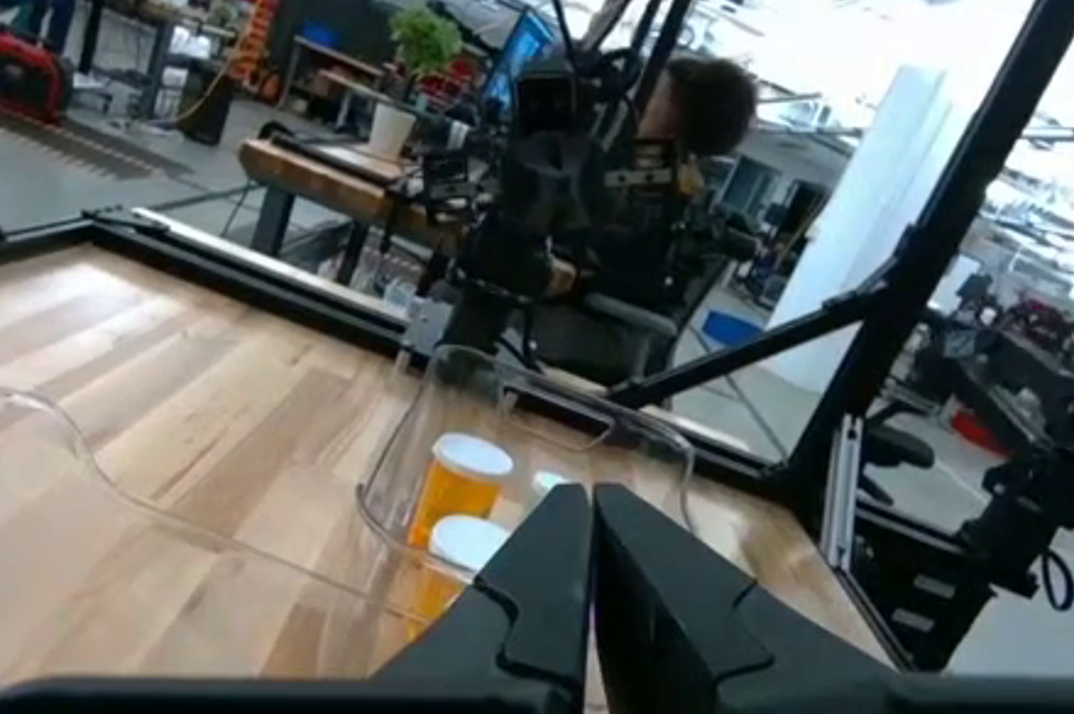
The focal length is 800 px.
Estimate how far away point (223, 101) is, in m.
4.948
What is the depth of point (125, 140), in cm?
483.5
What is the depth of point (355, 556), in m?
0.437
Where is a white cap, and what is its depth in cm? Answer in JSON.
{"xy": [470, 456], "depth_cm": 44.6}
